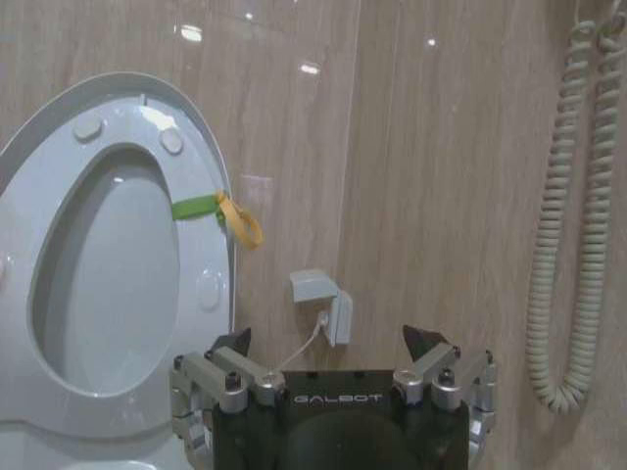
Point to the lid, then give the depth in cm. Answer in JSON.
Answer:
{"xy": [108, 265], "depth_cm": 53.4}

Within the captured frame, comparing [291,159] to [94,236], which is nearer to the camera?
[94,236]

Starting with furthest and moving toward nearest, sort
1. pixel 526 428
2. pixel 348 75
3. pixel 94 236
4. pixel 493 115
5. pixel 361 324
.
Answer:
1. pixel 348 75
2. pixel 361 324
3. pixel 94 236
4. pixel 493 115
5. pixel 526 428

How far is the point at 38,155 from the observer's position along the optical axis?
19.63 inches

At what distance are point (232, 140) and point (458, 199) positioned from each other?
1.977 ft

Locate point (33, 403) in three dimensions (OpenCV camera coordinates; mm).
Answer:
(-386, 166, 425)

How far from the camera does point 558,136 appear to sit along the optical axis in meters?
0.263

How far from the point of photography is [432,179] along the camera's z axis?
1.730ft

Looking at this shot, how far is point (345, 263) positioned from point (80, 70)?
2.421 feet

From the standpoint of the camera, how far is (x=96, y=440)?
45.5cm

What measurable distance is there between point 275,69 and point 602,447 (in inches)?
33.43

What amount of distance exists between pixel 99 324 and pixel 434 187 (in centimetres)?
58.0

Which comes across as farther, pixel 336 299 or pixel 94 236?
pixel 336 299

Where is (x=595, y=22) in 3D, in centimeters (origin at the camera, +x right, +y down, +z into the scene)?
(23.6, -14.0, 26.9)

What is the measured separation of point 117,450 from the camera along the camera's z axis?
463 millimetres

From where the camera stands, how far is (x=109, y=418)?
0.452 meters

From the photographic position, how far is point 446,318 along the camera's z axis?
18.46 inches

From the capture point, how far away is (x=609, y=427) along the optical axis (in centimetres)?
26.5
